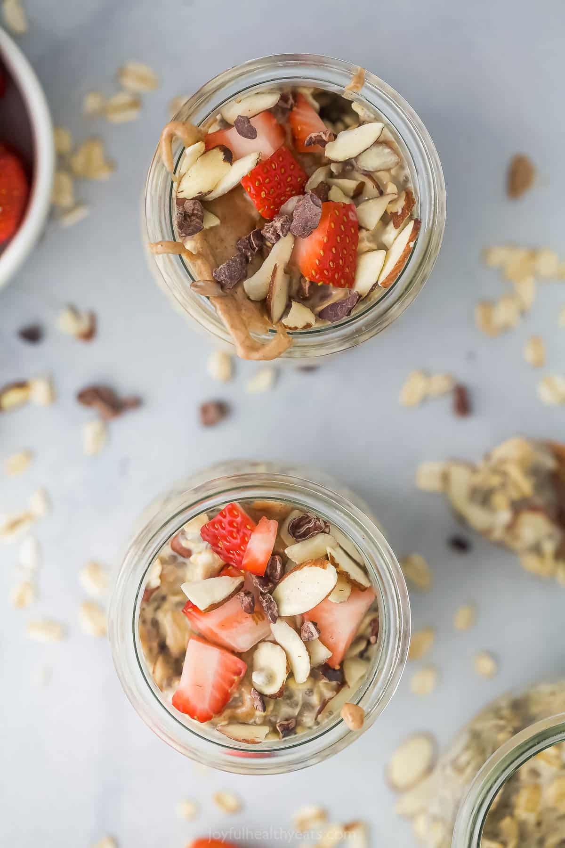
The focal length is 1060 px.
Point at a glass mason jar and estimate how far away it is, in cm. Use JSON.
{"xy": [215, 499], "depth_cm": 30.4}
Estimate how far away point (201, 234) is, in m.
0.296
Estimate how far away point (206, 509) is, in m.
0.303
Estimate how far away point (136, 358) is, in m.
0.345
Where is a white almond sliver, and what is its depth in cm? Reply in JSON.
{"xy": [353, 142], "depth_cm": 29.5}
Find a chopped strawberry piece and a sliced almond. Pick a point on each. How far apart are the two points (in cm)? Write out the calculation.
Chopped strawberry piece: pixel (230, 624), depth ≈ 29.8 cm
Sliced almond: pixel (399, 254), depth ≈ 29.3 cm
Offset across the image ≈ 11.3 cm
Depth offset = 29.8 − 29.3 = 0.5 cm
Distance = √(offset across the image² + depth offset²) = √(11.3² + 0.5²) = 11.3 cm
